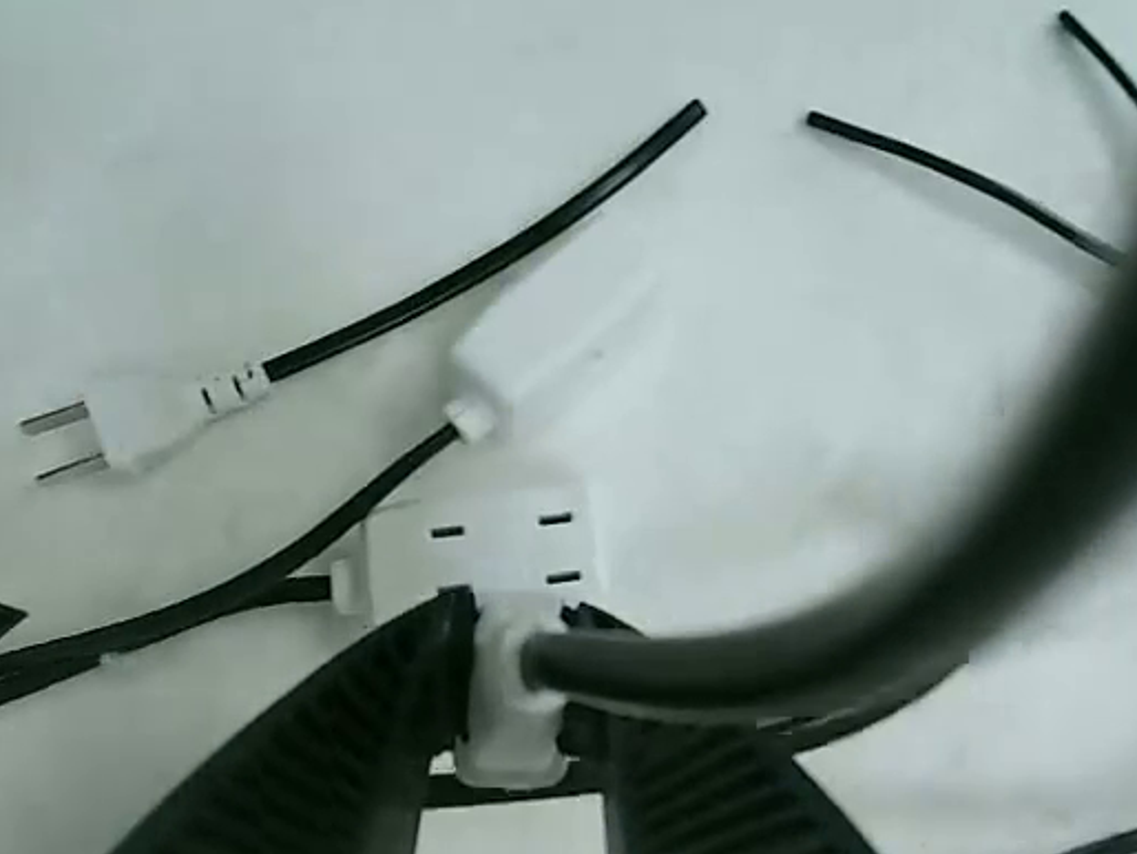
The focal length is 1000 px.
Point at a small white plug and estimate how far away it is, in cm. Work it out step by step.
Location: (142, 419)
Edges: (142, 374), (152, 462)
Size in pixels = sqrt((152 - 142)^2 + (462 - 374)^2) = 89 px
Actual size: about 2.0 cm
Depth = focal length * actual size / size in pixels = 1000 * 2.0 / 89 = 22.5 cm
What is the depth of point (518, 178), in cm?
25.1
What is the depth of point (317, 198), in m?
0.253
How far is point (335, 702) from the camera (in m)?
0.110
